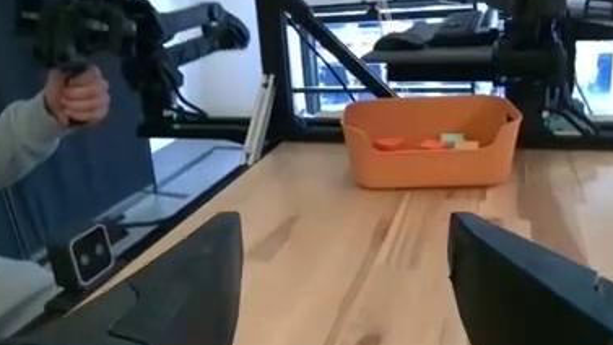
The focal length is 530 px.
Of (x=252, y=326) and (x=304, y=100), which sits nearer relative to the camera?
(x=252, y=326)

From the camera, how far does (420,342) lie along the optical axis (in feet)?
1.234

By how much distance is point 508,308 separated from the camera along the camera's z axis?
0.269ft

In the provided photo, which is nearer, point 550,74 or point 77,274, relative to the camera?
point 77,274

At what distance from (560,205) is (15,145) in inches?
25.44

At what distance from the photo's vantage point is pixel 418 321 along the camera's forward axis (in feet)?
1.303

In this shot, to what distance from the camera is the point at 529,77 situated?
688mm

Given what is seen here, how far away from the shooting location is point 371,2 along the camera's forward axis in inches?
136.82

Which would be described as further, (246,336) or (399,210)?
(399,210)

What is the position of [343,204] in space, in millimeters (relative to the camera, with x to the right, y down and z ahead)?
(43, 35, 606)

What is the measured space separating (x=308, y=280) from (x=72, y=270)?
201 mm

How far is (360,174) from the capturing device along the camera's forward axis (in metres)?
0.629

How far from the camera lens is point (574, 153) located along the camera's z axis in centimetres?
68.6

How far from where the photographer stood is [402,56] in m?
1.181

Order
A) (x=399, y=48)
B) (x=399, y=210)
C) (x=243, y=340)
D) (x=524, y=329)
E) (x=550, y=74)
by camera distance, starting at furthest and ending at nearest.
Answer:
(x=399, y=48) → (x=550, y=74) → (x=399, y=210) → (x=243, y=340) → (x=524, y=329)

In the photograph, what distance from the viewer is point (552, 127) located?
27.88 inches

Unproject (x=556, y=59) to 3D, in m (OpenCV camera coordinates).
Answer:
(0.314, -0.142, 0.656)

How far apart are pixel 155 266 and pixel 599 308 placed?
0.201ft

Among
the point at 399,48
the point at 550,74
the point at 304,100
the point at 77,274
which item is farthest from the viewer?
the point at 399,48

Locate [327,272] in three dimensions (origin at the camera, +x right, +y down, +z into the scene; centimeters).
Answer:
(1.9, 8.7, 47.0)

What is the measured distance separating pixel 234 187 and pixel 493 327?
0.603m

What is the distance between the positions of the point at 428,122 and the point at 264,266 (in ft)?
1.097

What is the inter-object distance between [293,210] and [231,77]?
288.3 centimetres
